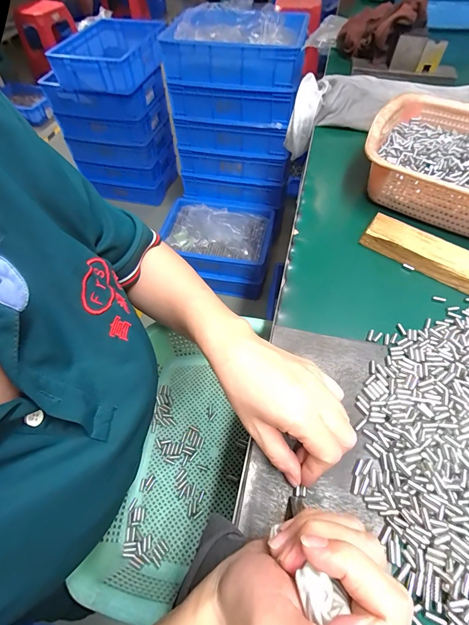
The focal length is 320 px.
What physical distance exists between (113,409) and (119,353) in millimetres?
42

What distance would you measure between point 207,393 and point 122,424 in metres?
0.201

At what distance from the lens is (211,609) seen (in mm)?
167

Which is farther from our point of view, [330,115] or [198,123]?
[198,123]

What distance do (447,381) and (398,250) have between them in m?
0.158

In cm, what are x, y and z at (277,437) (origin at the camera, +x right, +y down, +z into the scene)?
(3.2, 9.4, 24.2)

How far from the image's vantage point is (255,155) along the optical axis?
1.071 metres

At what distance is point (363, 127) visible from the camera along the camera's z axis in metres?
0.529

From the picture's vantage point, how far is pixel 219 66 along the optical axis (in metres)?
0.870

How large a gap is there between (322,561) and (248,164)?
3.772 feet

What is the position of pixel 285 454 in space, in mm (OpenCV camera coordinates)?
(38, 106, 241)

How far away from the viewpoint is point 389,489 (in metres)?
0.244

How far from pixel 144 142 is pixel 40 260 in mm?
1255

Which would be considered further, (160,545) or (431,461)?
(160,545)

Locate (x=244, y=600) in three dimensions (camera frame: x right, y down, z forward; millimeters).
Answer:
(4, 127, 143)

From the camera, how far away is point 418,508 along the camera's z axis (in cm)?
23.1

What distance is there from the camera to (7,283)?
169mm

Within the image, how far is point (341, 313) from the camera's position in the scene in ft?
1.542

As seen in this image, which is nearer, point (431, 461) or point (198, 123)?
point (431, 461)

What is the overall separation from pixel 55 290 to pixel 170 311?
0.361 feet

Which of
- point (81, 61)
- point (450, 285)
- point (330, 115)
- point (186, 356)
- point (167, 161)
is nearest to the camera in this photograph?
point (450, 285)

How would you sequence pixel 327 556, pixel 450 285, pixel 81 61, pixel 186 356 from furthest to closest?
1. pixel 81 61
2. pixel 186 356
3. pixel 450 285
4. pixel 327 556

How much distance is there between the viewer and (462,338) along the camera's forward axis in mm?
313
